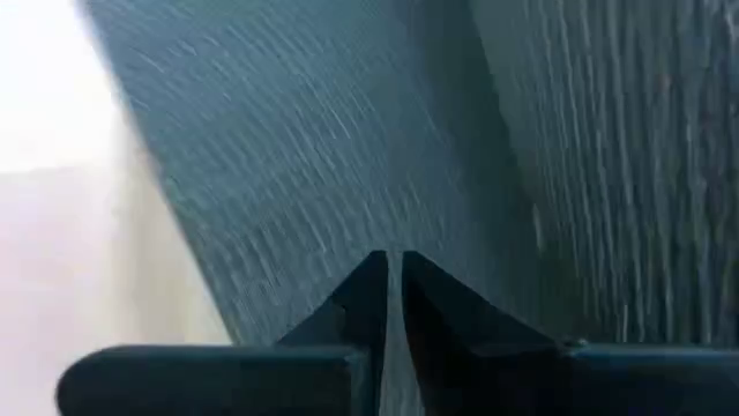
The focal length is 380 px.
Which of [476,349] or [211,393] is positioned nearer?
[211,393]

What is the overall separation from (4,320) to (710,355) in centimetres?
19.2

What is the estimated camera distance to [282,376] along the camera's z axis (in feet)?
0.109

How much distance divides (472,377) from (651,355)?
25mm

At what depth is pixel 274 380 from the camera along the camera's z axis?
33mm

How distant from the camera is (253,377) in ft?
0.109

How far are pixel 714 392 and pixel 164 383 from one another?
0.051m

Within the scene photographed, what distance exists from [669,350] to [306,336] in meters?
0.046

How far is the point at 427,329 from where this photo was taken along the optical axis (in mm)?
75

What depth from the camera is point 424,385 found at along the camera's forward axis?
0.081m

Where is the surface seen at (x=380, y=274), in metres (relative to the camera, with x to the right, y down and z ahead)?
(0.003, 0.015, 0.086)

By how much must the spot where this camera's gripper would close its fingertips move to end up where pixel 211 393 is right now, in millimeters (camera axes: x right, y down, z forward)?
(-25, -2, -76)

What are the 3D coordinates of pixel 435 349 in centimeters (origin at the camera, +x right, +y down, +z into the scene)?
(1.3, 2.7, 7.1)

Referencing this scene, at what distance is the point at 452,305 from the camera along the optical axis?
71 millimetres

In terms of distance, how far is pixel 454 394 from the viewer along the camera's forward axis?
0.062 metres

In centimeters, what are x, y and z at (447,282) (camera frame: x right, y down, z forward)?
(1.7, 1.6, 8.1)

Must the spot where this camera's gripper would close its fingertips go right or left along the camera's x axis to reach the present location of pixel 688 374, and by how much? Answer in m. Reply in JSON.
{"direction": "right", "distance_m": 0.019}

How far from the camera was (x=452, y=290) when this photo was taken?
7.7cm

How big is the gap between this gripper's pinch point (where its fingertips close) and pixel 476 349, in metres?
0.054

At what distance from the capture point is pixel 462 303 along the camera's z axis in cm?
7.2
